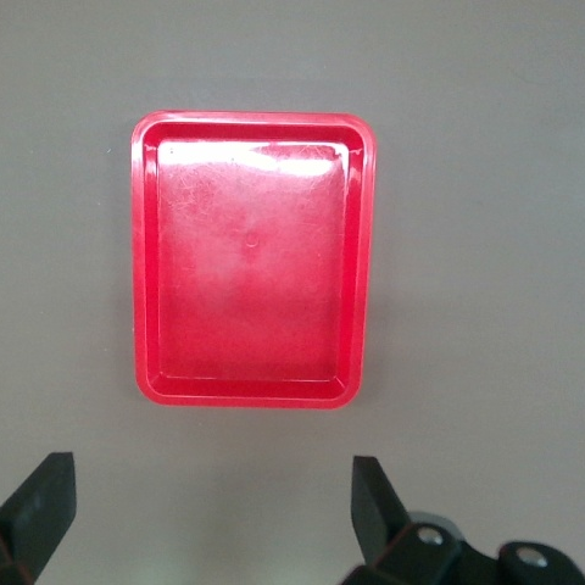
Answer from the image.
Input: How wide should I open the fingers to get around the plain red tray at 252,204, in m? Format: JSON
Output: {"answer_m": 0.262}
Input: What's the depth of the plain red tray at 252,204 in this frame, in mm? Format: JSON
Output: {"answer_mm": 543}
